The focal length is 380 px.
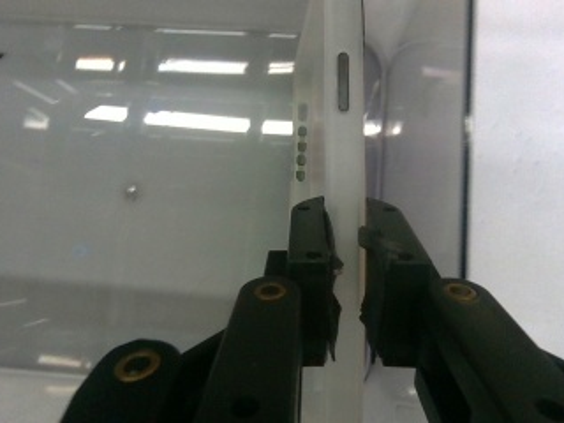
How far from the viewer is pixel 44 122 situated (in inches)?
7.41

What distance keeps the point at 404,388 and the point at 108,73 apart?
200 mm

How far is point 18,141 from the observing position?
18.8 cm

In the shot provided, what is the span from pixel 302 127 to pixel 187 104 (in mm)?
55

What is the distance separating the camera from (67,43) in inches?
7.51

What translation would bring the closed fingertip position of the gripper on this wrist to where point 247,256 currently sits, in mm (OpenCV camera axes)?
(-31, 14, 62)

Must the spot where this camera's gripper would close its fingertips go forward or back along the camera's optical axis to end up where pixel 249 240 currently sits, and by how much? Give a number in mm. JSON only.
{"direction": "forward", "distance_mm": 62}

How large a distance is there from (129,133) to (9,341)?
109mm

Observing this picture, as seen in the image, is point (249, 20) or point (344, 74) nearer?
point (344, 74)

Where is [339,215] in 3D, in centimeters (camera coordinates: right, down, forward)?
(1.3, 0.1, 8.7)

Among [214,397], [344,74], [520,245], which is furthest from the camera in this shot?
[520,245]

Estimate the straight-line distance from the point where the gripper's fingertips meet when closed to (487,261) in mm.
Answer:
93

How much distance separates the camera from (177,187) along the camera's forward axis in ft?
0.589

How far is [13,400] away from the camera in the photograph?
0.177 meters

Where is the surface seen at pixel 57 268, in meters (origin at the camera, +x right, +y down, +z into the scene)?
(-0.103, 0.026, 0.181)

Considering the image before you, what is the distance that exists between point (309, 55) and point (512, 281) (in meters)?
0.134

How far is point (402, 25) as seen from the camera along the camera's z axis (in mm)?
176

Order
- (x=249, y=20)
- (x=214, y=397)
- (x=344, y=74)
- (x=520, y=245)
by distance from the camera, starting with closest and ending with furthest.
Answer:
(x=214, y=397) < (x=344, y=74) < (x=520, y=245) < (x=249, y=20)

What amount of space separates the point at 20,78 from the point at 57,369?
0.454 feet

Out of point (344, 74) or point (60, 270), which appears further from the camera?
point (60, 270)

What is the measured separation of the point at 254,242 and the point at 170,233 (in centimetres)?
3.9

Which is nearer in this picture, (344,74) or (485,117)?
(344,74)

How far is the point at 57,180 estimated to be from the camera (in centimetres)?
18.5

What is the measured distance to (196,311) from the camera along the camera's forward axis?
173 millimetres

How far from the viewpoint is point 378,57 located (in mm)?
176

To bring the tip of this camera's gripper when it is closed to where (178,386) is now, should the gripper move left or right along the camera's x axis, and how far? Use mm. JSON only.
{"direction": "left", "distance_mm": 31}

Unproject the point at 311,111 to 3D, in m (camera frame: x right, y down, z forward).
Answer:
(0.014, -0.045, 0.174)
